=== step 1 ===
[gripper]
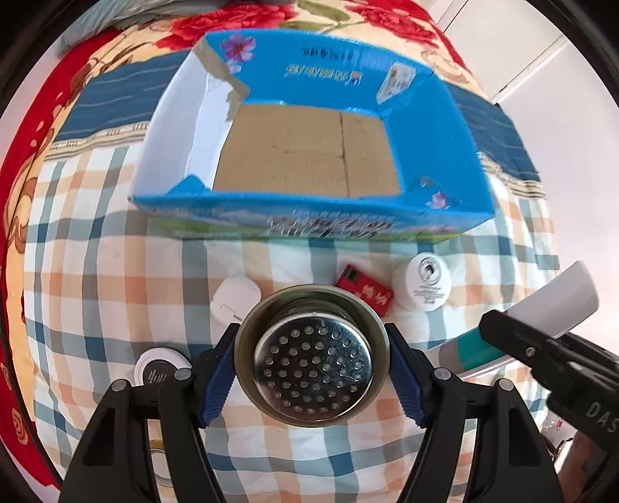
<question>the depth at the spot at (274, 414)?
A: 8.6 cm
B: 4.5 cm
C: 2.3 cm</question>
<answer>A</answer>
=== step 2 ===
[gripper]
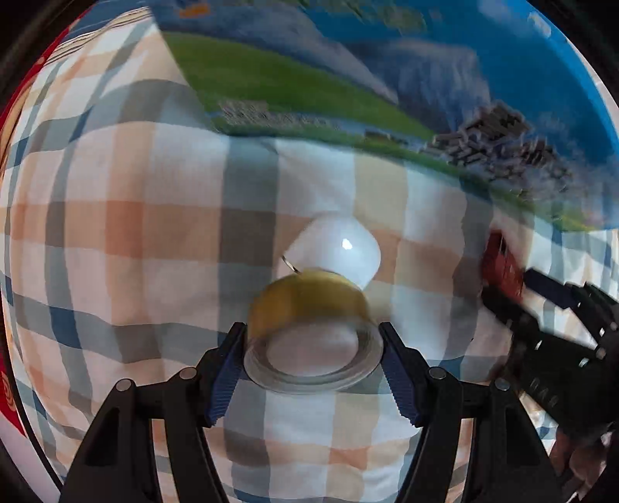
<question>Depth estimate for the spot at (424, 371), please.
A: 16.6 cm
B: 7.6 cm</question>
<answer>B</answer>
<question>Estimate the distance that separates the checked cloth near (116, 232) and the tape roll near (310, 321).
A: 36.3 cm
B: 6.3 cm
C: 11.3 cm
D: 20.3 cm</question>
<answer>C</answer>
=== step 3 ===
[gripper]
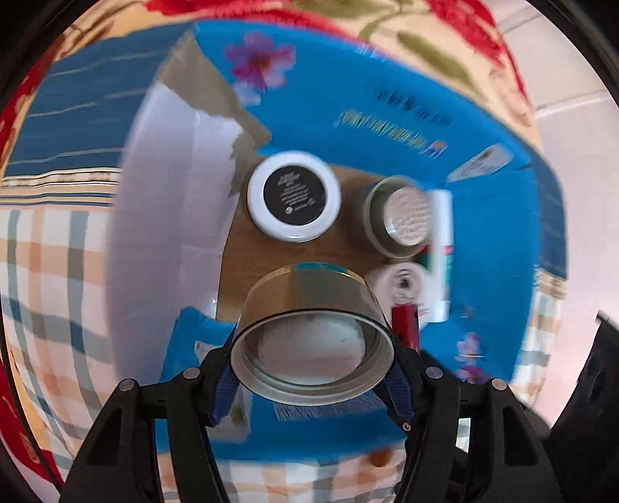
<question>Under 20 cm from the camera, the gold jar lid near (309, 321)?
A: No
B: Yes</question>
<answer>B</answer>
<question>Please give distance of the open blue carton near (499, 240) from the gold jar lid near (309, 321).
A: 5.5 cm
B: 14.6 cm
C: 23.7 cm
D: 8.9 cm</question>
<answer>C</answer>
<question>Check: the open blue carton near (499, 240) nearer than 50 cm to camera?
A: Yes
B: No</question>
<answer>A</answer>
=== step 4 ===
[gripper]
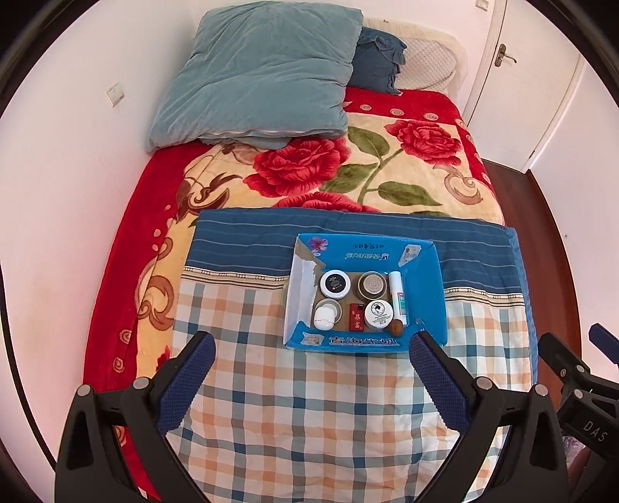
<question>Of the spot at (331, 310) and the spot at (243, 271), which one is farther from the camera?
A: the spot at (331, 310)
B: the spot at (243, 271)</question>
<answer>B</answer>
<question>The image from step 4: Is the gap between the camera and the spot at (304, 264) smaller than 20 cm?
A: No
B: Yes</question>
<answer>A</answer>
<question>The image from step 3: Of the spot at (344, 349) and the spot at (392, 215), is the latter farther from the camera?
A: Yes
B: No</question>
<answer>A</answer>
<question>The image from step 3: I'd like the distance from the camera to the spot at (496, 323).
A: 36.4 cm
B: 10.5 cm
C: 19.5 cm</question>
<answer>C</answer>
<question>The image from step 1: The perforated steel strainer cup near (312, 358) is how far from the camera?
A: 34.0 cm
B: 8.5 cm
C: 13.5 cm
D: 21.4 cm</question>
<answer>B</answer>
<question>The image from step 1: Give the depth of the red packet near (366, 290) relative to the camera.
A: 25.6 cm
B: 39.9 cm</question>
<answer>A</answer>
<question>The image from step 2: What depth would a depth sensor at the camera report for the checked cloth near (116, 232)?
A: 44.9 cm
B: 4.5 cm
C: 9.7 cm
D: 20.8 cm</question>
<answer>C</answer>
